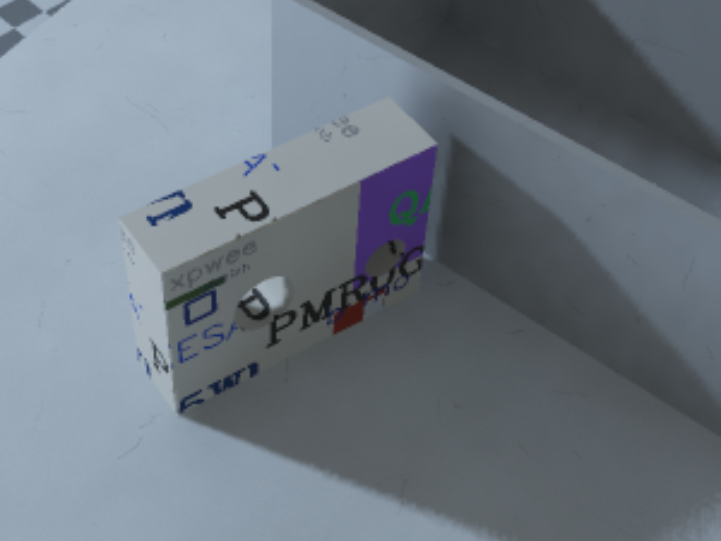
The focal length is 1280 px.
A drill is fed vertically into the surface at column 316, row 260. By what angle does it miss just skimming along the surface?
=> 0 deg.
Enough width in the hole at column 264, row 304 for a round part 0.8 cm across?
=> Yes.
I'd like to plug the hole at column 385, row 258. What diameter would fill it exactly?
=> 1.3 cm.
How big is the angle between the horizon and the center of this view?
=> 50 deg.
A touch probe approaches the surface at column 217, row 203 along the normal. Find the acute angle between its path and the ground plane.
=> 90 deg.
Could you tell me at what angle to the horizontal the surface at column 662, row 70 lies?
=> 90 deg.
